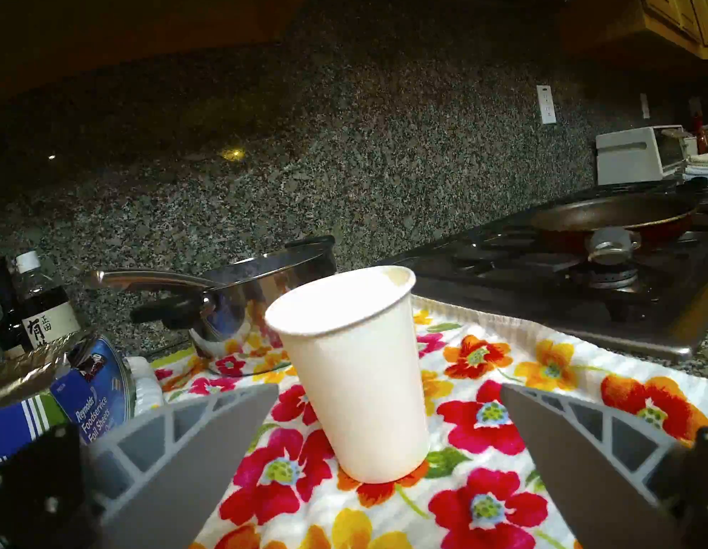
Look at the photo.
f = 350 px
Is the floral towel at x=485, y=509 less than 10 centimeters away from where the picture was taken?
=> No.
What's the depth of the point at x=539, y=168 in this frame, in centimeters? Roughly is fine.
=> 94 centimeters.
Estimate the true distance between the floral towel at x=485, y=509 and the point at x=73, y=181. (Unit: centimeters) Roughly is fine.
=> 64 centimeters.
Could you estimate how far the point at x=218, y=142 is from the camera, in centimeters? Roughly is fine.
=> 58 centimeters.
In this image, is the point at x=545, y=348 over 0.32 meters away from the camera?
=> No.
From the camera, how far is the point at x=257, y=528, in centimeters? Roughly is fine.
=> 17 centimeters.
